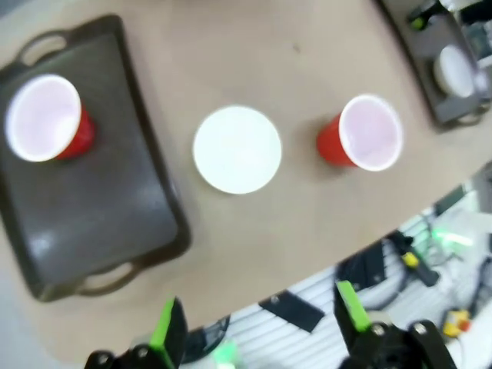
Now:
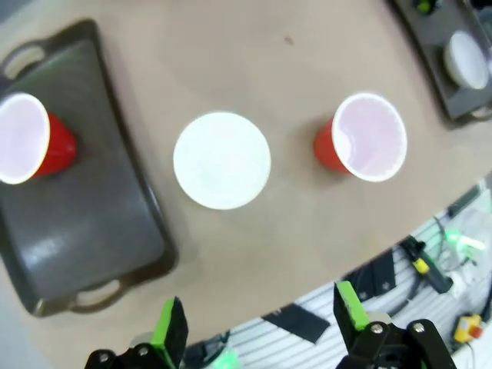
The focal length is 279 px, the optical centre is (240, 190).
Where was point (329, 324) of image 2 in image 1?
[324, 314]
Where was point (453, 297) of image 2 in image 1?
[441, 292]
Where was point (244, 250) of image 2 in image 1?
[252, 236]
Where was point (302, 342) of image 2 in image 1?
[298, 331]
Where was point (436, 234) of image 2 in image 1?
[423, 231]
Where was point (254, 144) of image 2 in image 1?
[268, 136]
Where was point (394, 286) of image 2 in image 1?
[385, 278]
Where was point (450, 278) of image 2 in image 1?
[437, 273]
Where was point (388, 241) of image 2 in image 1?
[381, 230]
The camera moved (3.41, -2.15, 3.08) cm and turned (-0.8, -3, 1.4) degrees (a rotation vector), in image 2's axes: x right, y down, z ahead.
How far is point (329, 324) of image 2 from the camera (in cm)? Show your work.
Same point in image 1: (324, 314)
Lens distortion: too large to triangulate
Depth by eye ≈ 55.4 cm
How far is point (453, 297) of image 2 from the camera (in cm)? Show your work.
Same point in image 1: (441, 292)
Lens distortion: too large to triangulate
Depth by eye ≈ 59.6 cm
